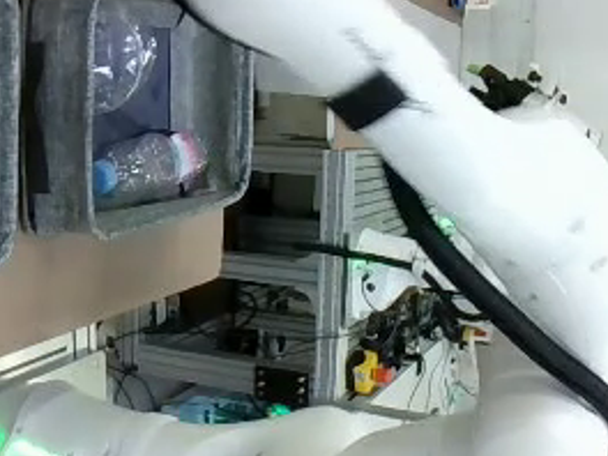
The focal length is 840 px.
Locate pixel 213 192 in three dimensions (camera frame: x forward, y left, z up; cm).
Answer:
(91.5, 9.9, 4.0)

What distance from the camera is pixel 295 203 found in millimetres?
2358

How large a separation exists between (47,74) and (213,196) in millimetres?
273

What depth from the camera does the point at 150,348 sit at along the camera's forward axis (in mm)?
2200

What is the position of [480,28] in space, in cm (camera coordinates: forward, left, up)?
(341.8, -74.1, 84.6)

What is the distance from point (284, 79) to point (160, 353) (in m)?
0.819

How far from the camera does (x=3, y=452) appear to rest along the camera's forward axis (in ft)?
2.915

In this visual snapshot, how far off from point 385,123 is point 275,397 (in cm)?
164.5

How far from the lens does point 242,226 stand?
2.394m

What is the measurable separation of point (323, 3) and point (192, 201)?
0.465 m

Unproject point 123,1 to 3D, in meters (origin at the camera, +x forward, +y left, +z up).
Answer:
(0.774, 0.171, 0.221)

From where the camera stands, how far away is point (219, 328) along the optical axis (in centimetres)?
246.1

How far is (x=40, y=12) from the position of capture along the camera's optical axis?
0.667m

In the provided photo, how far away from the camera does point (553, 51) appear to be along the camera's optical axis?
3.303m

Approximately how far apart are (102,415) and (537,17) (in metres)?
2.889

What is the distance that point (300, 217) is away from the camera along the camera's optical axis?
2346mm

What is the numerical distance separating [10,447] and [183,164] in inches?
14.93

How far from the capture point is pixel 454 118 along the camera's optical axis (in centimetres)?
47.1
